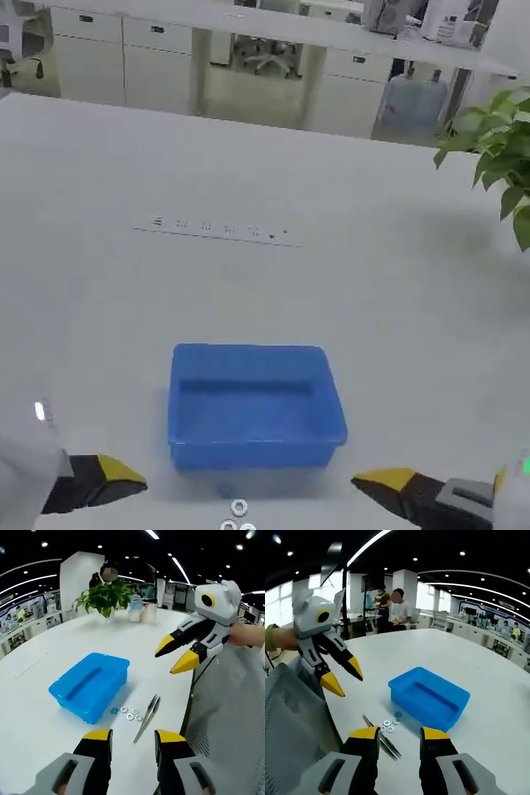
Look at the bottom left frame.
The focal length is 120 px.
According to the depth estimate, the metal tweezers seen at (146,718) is 20.7 centimetres from the camera.
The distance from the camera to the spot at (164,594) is 493.4 centimetres.
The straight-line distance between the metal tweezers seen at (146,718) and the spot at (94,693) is 13.1 centimetres.
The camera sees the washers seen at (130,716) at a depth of 21.2 centimetres.
